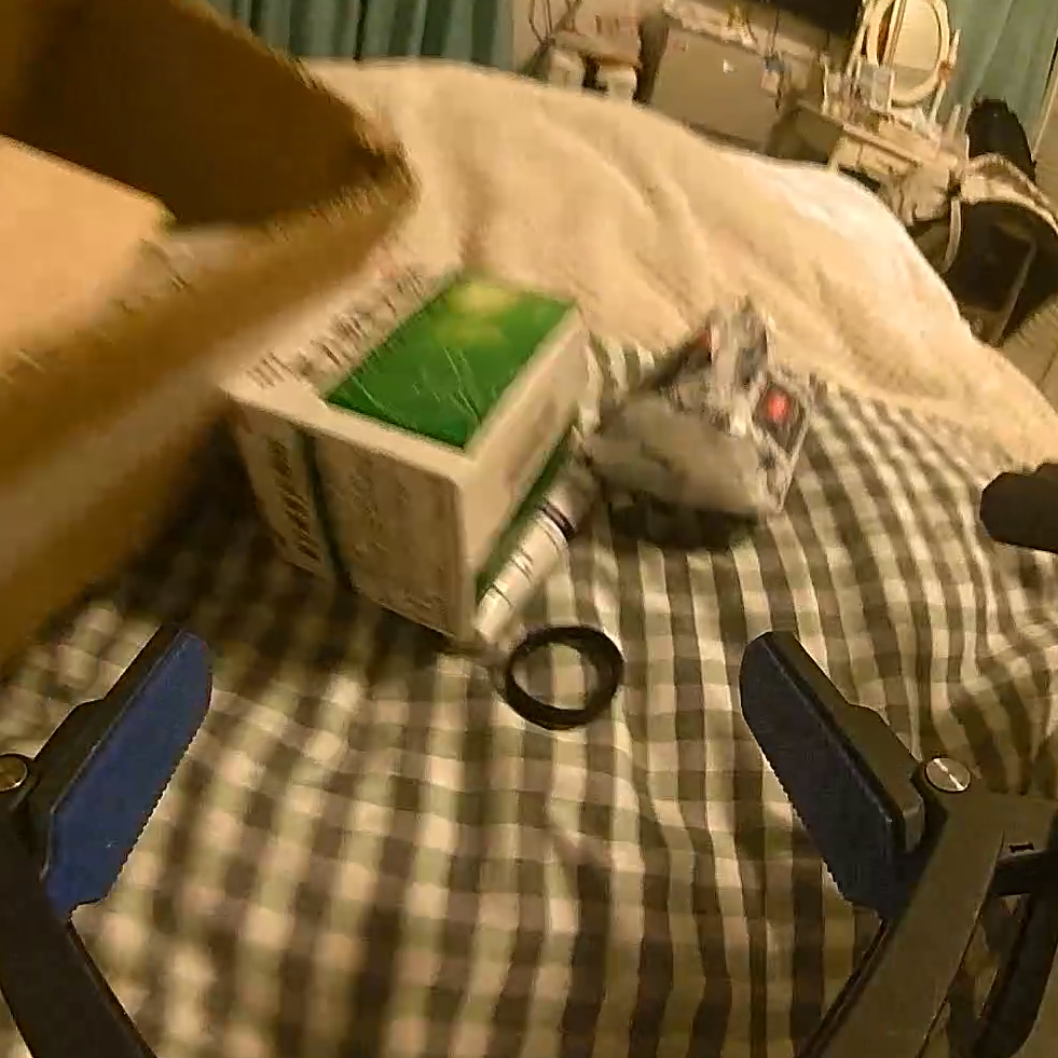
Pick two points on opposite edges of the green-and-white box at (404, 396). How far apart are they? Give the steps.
True span ≈ 10.9 cm
Endpoints: (318, 572), (466, 274)
Span in pixels = √((466 - 318)² + (572 - 274)²) = 333 px
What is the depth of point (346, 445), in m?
0.164
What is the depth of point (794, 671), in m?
0.089
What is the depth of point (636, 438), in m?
0.244
